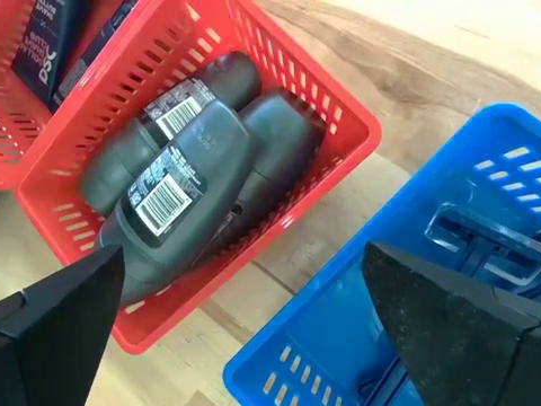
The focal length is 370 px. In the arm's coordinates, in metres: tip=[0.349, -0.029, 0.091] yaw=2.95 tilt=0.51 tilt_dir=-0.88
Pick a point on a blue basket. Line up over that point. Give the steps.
Blue basket: at (504, 169)
Where the gripper would land: (309, 230)
Error right in the image ≈ 0.081 m
Error up in the image ≈ 0.031 m
Image right, in the arm's axes = (cos(yaw), sin(yaw)) = (cos(2.95), sin(2.95)) = (-0.982, 0.190)
Image up, in the arm's axes = (-sin(yaw), cos(yaw)) = (-0.190, -0.982)
Move = error right * image right + error up * image up = 0.081 * (-0.982, 0.190) + 0.031 * (-0.190, -0.982) = (-0.085, -0.015) m
Target = tip + move = (0.349, -0.029) + (-0.085, -0.015) = (0.264, -0.044) m
Length of the move = sqrt((-0.085)^2 + (-0.015)^2) = 0.086 m
Lined up already (within 0.02 m)? 0.086 >= 0.02, so no
